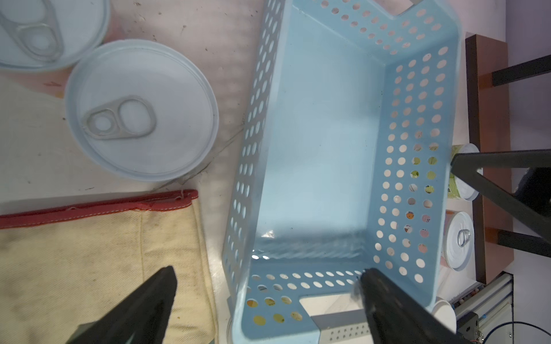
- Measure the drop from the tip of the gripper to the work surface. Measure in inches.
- 4.1 in
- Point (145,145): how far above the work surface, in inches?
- 2.3 in
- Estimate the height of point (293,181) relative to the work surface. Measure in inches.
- 0.0 in
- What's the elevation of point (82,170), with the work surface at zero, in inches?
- 0.0 in
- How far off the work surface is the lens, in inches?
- 7.5 in
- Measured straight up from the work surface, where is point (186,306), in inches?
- 0.6 in
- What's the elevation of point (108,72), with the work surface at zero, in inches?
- 2.3 in
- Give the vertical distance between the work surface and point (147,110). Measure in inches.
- 2.3 in
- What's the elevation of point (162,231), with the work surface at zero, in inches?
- 0.6 in
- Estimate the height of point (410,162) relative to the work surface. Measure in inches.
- 1.5 in
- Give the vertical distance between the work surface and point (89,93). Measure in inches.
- 2.3 in
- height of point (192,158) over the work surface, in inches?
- 2.3 in
